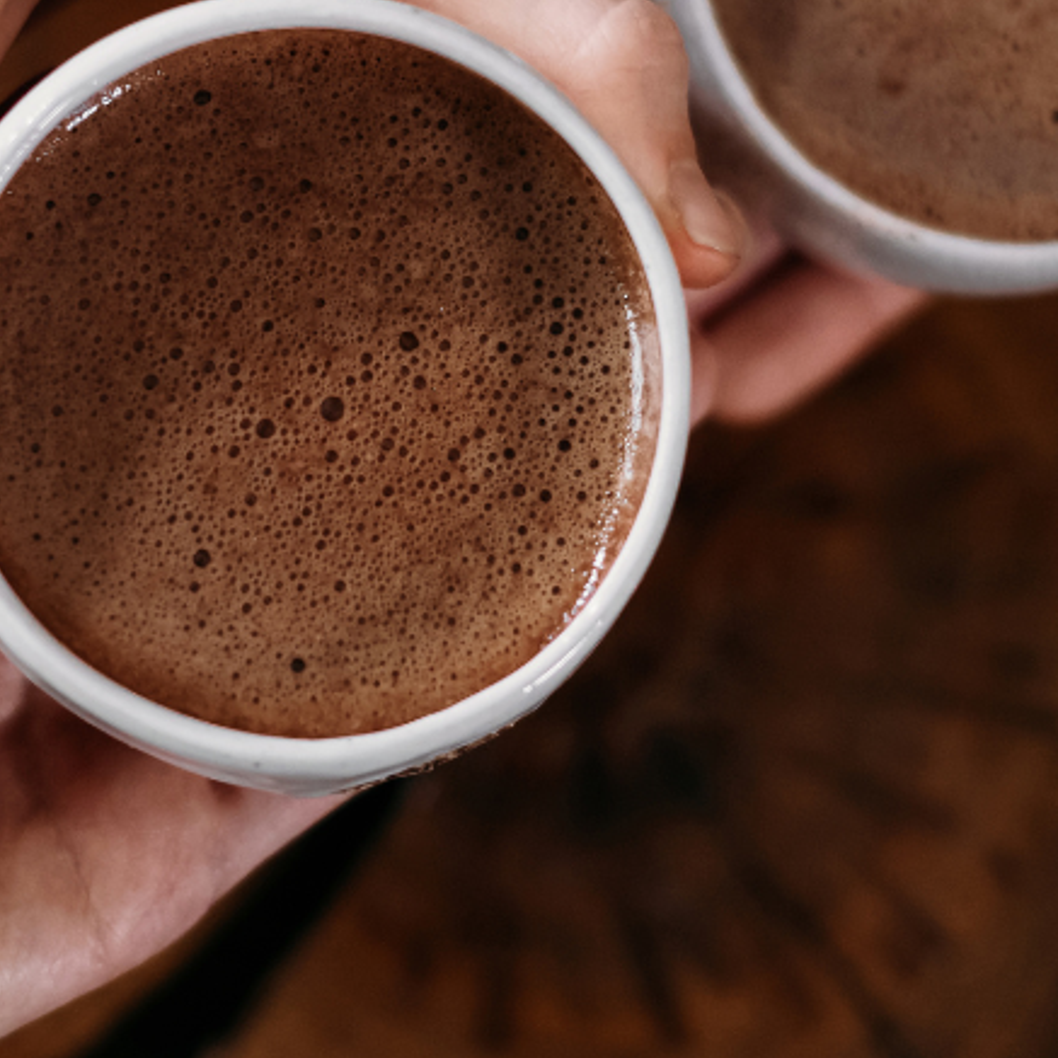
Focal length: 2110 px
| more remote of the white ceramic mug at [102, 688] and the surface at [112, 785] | The surface at [112, 785] |
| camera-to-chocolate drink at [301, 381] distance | 25 centimetres |
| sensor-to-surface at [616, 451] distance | 25 centimetres |
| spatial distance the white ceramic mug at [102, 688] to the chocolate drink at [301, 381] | 4 centimetres |
